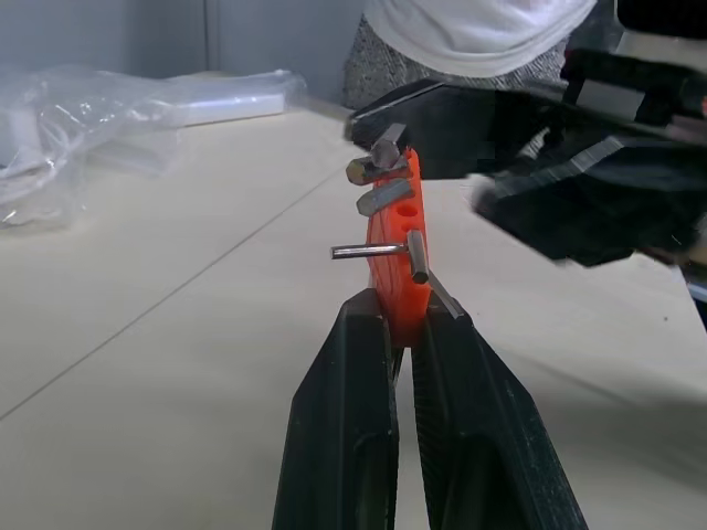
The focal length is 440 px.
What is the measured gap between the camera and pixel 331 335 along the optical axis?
0.245ft

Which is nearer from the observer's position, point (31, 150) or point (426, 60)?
point (31, 150)

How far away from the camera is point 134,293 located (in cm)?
29.0

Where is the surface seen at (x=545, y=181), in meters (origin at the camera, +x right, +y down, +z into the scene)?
(0.036, -0.016, 0.083)

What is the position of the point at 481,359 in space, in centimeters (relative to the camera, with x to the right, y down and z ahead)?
(2.0, 1.5, 6.9)

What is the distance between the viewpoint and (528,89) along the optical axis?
136 mm

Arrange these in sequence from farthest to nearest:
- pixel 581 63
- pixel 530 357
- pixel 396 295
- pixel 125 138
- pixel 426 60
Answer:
pixel 426 60, pixel 125 138, pixel 530 357, pixel 581 63, pixel 396 295

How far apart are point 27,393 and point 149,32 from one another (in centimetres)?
88.3

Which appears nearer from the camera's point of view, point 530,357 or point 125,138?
point 530,357

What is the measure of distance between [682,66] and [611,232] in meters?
0.06

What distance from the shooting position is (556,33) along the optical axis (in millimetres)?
623

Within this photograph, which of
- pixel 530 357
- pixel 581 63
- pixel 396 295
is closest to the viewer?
pixel 396 295

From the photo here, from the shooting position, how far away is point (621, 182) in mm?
87

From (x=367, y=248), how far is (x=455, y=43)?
662 mm

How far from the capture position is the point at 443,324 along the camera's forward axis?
0.245 feet

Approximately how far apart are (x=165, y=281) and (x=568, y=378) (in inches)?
11.15

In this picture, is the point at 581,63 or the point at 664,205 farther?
the point at 581,63

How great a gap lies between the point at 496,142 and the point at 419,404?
9.7 centimetres

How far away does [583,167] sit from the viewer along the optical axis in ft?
0.28

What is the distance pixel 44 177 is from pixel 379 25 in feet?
1.79

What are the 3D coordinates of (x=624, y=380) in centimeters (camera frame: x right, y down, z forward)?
(18.5, 7.8, 29.4)

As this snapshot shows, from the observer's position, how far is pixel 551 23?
612 mm

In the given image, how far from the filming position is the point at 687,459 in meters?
0.25
